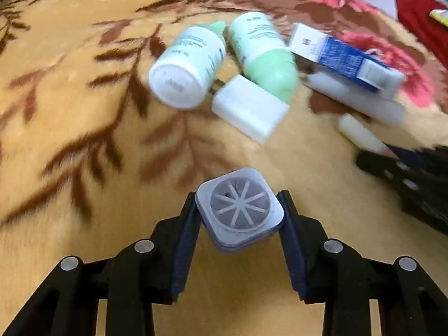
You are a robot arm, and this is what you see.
- What is the Euclidean distance between the green bottle at (266,60) and the white charger block at (241,103)?
- 4.7 cm.
- Could you tell me the width of the white charger block at (241,103)?
- 5.4 cm.
- depth of the white charger block at (241,103)
- 19.9 cm.
